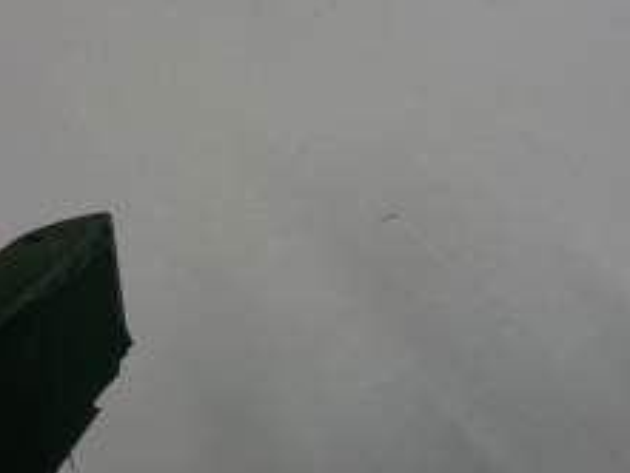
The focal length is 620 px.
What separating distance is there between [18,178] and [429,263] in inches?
4.81

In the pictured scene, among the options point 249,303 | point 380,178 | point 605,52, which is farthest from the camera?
point 605,52

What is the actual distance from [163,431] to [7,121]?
0.382ft

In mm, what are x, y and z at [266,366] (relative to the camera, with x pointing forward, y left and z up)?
(152, 11, -31)

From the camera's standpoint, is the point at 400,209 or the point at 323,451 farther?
the point at 400,209

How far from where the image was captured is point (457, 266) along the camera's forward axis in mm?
164

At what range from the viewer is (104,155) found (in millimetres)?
192

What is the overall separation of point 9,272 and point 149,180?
11.5 centimetres

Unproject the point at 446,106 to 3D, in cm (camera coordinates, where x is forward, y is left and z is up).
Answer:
(19.7, -4.3, 4.2)

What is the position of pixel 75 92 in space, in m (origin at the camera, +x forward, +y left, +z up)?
(0.207, 0.078, 0.047)

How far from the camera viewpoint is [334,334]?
15.6 centimetres

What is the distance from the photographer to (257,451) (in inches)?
5.58

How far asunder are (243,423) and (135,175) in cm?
8.2

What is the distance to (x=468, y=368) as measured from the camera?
0.149 m

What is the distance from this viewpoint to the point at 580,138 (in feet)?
0.613

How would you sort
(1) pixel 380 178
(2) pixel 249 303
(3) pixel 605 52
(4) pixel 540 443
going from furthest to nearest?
1. (3) pixel 605 52
2. (1) pixel 380 178
3. (2) pixel 249 303
4. (4) pixel 540 443

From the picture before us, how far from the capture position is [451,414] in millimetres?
143

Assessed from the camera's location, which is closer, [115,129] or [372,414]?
[372,414]

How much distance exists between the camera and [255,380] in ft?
0.494

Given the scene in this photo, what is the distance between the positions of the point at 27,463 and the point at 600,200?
0.158m

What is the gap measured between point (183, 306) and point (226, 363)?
20 millimetres

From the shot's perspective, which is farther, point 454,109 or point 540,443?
point 454,109

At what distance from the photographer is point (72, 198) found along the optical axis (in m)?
0.183
